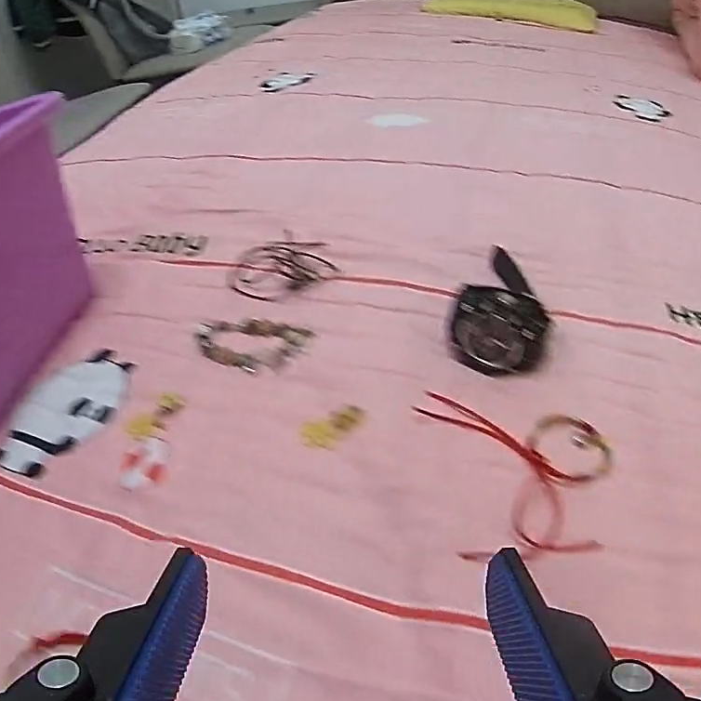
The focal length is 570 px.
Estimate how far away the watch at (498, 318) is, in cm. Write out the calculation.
True span ≈ 7.0 cm
Edges: (460, 288), (545, 356)
Apparent span = √((545 - 460)² + (356 - 288)²) = 109 px
Distance = focal length · true span / apparent span = 570 · 7.0 / 109 = 36.6 cm
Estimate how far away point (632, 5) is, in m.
1.147
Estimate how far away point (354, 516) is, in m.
0.290
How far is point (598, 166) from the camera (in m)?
0.547
